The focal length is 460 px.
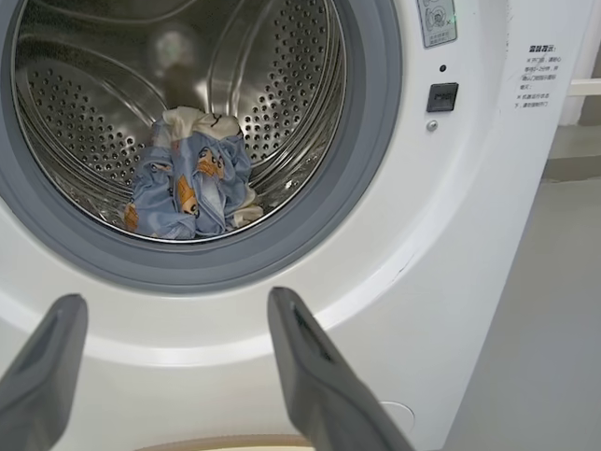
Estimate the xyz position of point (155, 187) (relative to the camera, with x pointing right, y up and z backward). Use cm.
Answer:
(-16.1, 4.3, -48.7)

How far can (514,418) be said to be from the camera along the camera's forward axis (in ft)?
2.153

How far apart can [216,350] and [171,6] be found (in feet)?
1.382

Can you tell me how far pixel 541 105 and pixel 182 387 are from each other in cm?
37.7

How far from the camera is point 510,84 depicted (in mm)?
355

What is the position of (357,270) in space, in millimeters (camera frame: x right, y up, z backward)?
(48, -40, -425)

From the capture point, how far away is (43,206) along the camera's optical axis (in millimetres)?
313

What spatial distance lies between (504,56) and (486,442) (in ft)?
1.579

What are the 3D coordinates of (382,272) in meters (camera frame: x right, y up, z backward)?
(0.069, -0.041, -0.426)

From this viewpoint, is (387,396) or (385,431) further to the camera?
(387,396)

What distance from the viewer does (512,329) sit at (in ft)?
2.656

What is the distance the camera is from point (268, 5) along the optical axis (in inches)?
21.92

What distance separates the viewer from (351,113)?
0.372 m

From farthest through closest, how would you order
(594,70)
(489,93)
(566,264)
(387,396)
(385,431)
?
(594,70) → (566,264) → (387,396) → (489,93) → (385,431)

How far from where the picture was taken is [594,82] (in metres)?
1.334

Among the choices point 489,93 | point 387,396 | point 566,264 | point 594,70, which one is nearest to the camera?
point 489,93

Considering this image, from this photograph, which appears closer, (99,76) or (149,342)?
(149,342)

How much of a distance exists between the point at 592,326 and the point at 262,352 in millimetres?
634

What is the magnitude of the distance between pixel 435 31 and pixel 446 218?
0.145m

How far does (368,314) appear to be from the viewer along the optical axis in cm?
43.2

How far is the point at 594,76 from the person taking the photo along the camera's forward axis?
53.70 inches

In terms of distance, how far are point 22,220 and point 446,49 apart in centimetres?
33.6
